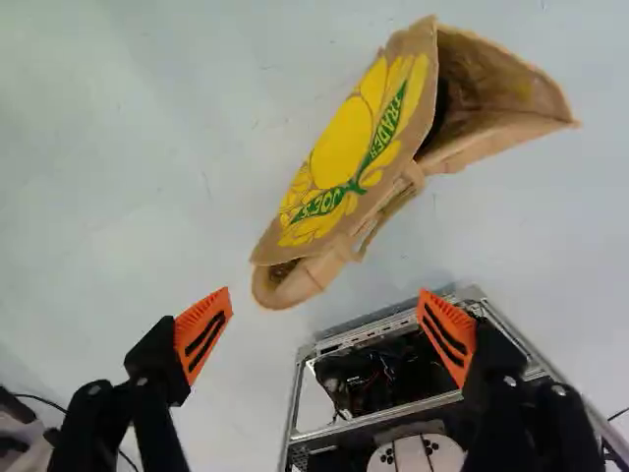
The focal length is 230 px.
Q1. Which is the closer of the two, the surface at 72,164 or the surface at 210,36?
A1. the surface at 210,36

Q2. Depth check: which is nearer the camera, the surface at 220,82 or the surface at 76,383?
A2. the surface at 220,82

Q3. How far is the surface at 440,109 from where the picture was taken, in meters?
A3. 0.47 m

Q4. the depth at the surface at 345,69, in meters?
A4. 0.50 m

Q5. how far away is the surface at 529,220 from the camera in this shot
I need it in meters.
A5. 0.61 m

Q6. How far from the surface at 220,82 is the surface at 529,220, in meters?
A6. 0.83 m

Q7. Find the real distance, not the image one, between the surface at 72,164 and the surface at 345,69. I need it in meters.
A7. 0.73 m

